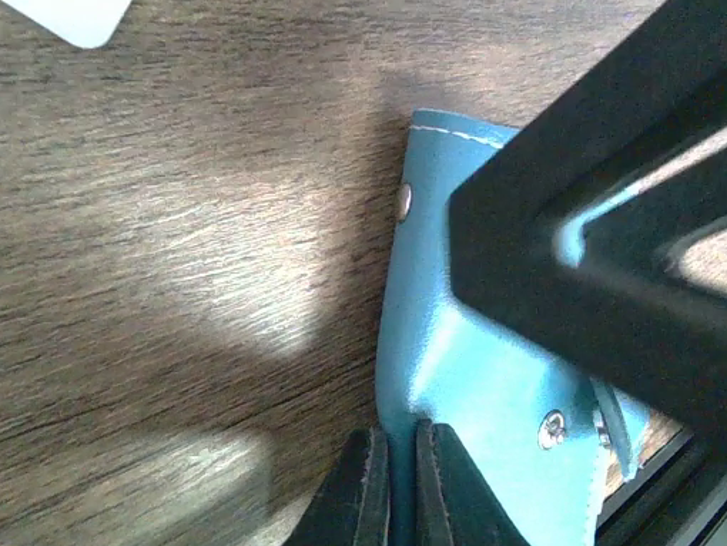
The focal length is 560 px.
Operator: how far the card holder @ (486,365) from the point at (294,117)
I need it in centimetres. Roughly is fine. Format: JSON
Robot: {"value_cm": 5}
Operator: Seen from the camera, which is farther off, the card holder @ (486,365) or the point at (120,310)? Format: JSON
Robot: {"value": "card holder @ (486,365)"}
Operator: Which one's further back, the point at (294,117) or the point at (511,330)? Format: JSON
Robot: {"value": "point at (294,117)"}
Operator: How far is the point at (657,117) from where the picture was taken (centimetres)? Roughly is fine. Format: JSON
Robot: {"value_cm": 5}
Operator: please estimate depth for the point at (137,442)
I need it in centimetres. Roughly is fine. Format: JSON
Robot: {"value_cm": 8}
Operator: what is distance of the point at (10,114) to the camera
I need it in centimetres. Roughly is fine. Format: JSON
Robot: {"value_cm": 7}
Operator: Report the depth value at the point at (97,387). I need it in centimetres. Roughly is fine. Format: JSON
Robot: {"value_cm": 8}
